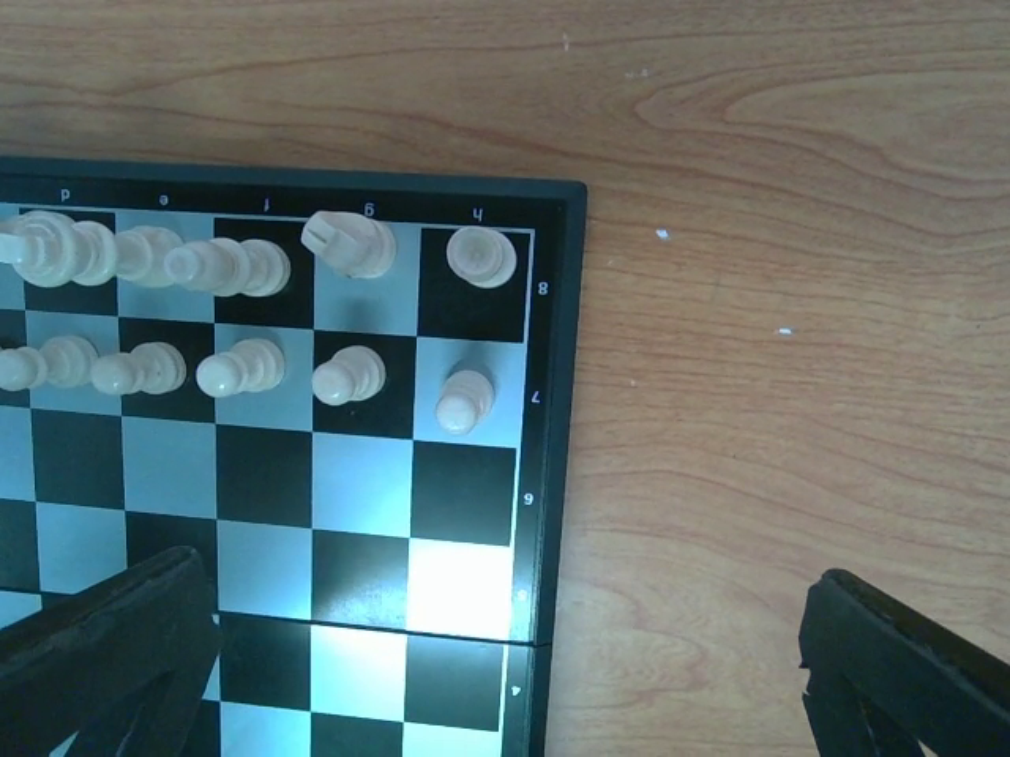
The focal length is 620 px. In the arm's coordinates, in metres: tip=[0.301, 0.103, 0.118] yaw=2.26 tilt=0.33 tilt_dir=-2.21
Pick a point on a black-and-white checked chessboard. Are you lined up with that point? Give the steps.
Black-and-white checked chessboard: at (376, 548)
Going straight down, the gripper lands at: (539, 450)
Offset right in the image ≈ -0.051 m
Offset up in the image ≈ -0.033 m
Image right, in the arm's axes = (cos(yaw), sin(yaw)) = (cos(2.26), sin(2.26)) = (-0.636, 0.772)
Image up, in the arm's axes = (-sin(yaw), cos(yaw)) = (-0.772, -0.636)
Move = offset right × image right + offset up × image up = -0.051 × (-0.636, 0.772) + (-0.033) × (-0.772, -0.636) = (0.058, -0.018) m
Target = tip + move = (0.301, 0.103) + (0.058, -0.018) = (0.359, 0.085) m
Distance to move = √(0.058² + (-0.018)²) = 0.061 m
Lined up (within 0.02 m)? 0.061 ≥ 0.02, so no
